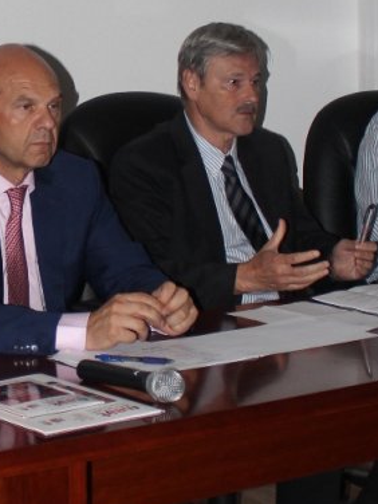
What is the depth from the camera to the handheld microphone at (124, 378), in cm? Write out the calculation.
Edges: (76, 373), (185, 387)
Physical size parallel to the image plane ~ 16.9 cm
Apparent size = sqrt((185 - 76)**2 + (387 - 373)**2) = 110 px
Focal length ~ 1520 px
Distance from the camera = focal length * physical size / apparent size = 1520 * 16.9 / 110 = 233.5 cm
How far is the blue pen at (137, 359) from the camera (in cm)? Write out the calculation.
Edges: (94, 357), (173, 363)
Physical size parallel to the image plane ~ 13.1 cm
Apparent size = sqrt((173 - 94)**2 + (363 - 357)**2) = 79 px
Distance from the camera = focal length * physical size / apparent size = 1520 * 13.1 / 79 = 252.1 cm
